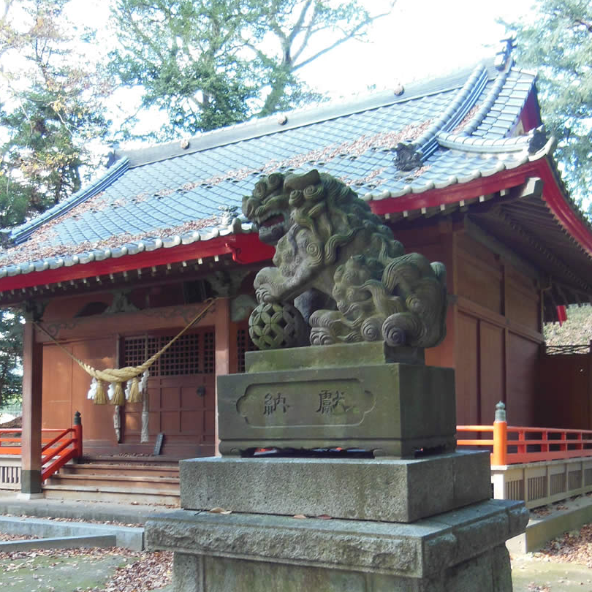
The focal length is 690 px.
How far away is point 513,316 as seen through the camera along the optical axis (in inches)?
451

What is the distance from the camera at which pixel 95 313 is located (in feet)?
37.8

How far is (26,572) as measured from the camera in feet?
23.5

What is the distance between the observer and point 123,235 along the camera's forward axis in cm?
1056

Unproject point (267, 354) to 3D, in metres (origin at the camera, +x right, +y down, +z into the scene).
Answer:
(-0.14, 0.30, 3.52)

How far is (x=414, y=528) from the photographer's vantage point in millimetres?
2756

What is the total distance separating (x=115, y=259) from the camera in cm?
914

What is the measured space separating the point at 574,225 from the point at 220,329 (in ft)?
16.0

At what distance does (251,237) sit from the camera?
8250 mm

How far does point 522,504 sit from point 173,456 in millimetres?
8949

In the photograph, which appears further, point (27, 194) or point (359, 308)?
point (27, 194)

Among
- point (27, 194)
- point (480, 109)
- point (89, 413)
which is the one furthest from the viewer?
point (27, 194)

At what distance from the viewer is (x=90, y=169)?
21.4 metres

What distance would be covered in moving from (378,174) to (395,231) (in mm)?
773

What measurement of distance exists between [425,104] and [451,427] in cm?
1074

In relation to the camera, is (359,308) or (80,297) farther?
(80,297)

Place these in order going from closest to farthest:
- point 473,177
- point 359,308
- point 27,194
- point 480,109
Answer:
point 359,308 → point 473,177 → point 480,109 → point 27,194

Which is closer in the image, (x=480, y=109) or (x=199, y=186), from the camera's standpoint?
(x=480, y=109)

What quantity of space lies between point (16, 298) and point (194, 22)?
57.4ft

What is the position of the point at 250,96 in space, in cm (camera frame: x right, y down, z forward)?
(-161, -702, 2445)

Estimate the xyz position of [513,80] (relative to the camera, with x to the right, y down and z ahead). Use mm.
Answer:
(3886, -3843, 12473)

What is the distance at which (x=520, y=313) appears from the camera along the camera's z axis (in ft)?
39.0

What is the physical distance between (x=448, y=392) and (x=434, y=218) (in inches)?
210
